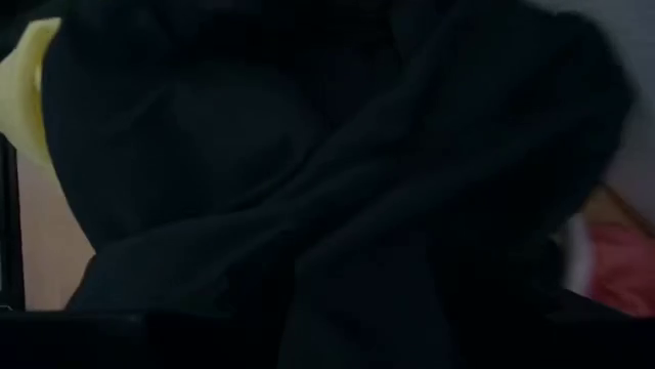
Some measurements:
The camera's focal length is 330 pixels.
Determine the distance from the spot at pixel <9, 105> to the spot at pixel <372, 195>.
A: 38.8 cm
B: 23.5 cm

B: 23.5 cm

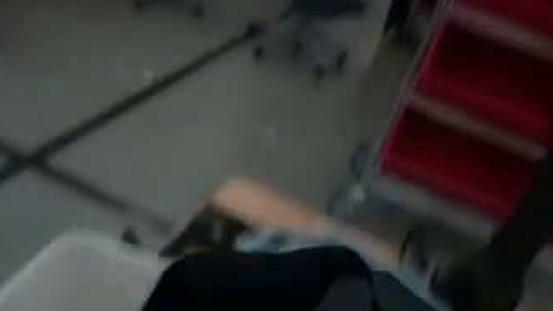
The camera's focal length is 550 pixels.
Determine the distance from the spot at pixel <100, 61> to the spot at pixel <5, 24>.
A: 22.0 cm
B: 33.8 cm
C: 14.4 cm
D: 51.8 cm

D: 51.8 cm

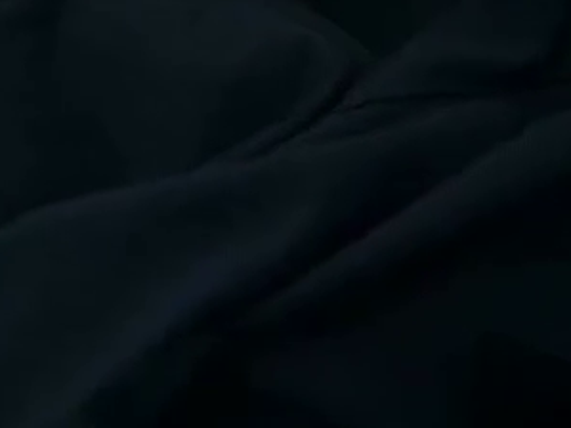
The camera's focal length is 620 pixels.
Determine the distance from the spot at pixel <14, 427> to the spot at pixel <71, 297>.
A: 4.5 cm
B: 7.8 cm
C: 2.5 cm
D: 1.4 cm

C: 2.5 cm

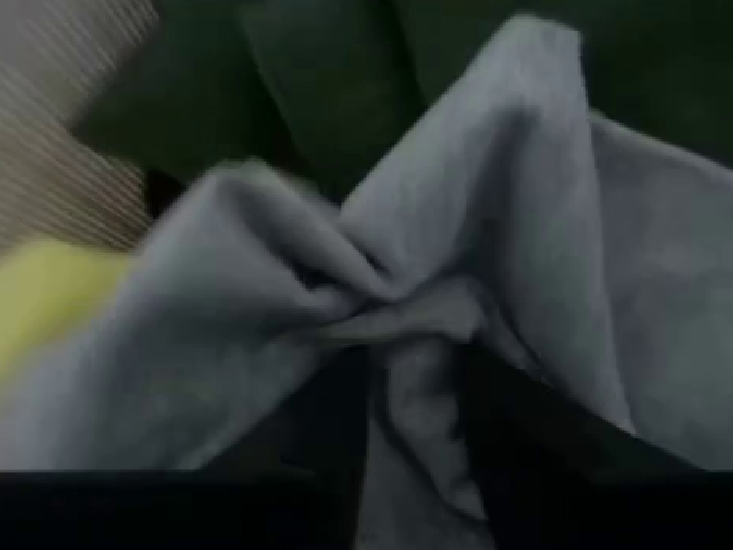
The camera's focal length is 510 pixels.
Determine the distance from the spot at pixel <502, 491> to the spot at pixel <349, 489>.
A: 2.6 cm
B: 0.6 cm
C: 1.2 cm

A: 2.6 cm

